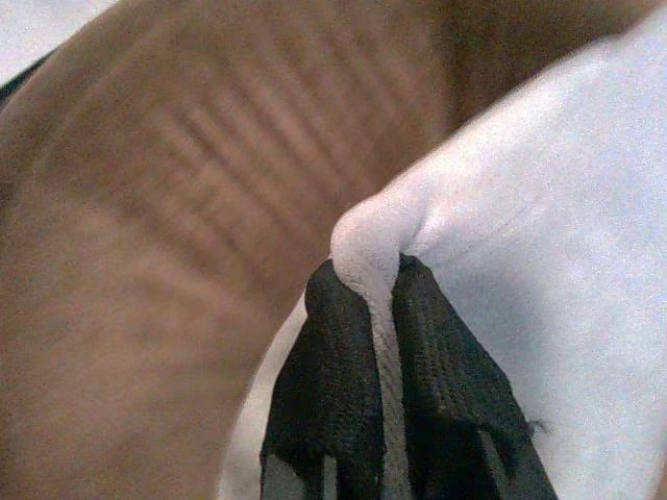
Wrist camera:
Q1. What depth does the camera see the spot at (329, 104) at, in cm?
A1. 50.4cm

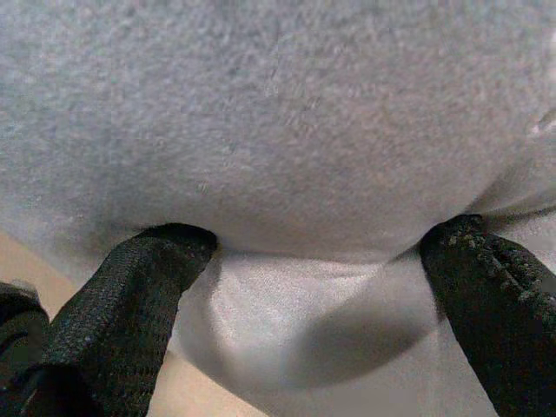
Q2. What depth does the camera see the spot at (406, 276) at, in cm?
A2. 9.6cm

